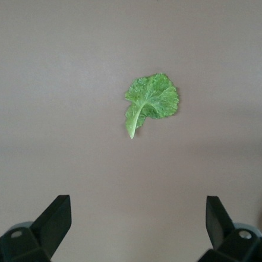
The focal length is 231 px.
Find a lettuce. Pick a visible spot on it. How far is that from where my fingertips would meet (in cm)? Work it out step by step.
Where the fingertips would meet: at (138, 208), depth ≈ 16.4 cm
Lettuce: at (151, 100), depth ≈ 56.3 cm
Forward = object depth - fingertip depth = 56.3 - 16.4 = 39.9 cm
Right of the fingertips ≈ 0.6 cm
Down from the fingertips ≈ -11.4 cm
Total distance = √(forward² + right² + down²) = √(39.9² + 0.6² + (-11.4)²) = 41.5 cm
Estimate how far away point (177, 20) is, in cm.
55.4
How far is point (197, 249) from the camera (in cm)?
62.3
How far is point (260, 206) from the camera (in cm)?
59.8
